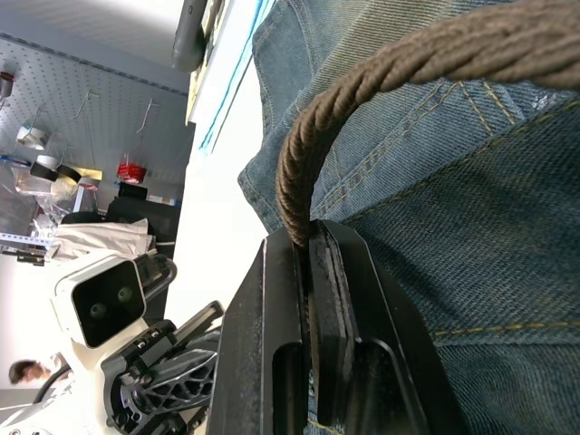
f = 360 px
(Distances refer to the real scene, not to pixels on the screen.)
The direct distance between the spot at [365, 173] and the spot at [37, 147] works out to 1.370 meters.
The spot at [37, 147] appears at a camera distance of 1.176 meters.
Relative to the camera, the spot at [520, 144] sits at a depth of 0.084 meters.
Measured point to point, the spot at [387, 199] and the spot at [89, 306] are 0.161 meters apart.
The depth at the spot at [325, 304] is 0.064 meters.
